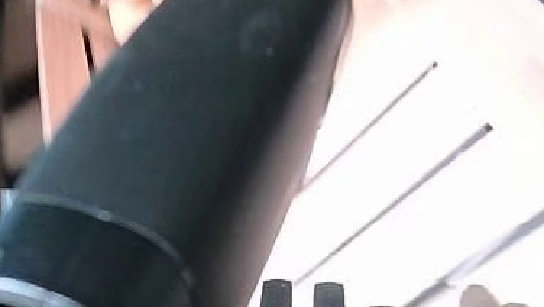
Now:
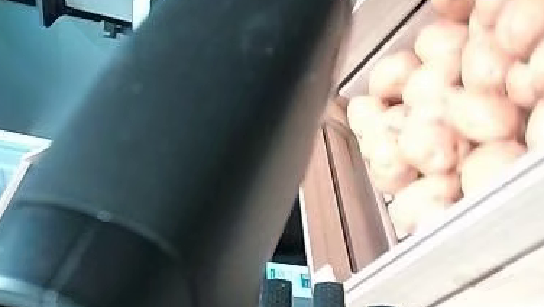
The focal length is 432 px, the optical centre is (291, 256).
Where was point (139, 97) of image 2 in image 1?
on the gripper
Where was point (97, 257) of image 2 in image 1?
on the gripper
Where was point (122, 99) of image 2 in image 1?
on the gripper
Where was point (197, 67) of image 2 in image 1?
on the gripper
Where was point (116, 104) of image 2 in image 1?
on the gripper
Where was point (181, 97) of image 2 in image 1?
on the gripper
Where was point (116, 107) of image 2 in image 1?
on the gripper
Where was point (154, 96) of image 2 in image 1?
on the gripper
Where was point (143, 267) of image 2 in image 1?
on the gripper
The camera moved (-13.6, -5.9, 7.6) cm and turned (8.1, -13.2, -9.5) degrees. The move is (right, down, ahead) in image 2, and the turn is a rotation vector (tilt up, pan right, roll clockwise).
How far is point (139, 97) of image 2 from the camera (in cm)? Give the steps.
Same point in image 1: it moves with the camera, so can't triangulate
Estimated depth ≈ 6.0 cm
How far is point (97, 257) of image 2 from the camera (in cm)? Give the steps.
Same point in image 1: it moves with the camera, so can't triangulate
Estimated depth ≈ 5.1 cm
